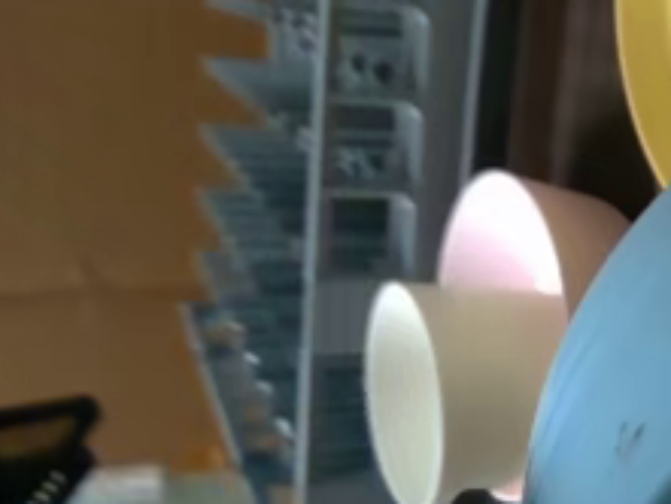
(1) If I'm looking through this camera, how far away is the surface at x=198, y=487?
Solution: 44.9 inches
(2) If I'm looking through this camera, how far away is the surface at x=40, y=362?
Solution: 42.9 inches
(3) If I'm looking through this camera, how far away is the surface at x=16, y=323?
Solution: 42.4 inches
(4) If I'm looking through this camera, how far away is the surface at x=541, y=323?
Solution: 12.7 inches
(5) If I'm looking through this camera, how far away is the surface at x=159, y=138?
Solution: 41.0 inches
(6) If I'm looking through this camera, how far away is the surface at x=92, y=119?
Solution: 40.8 inches
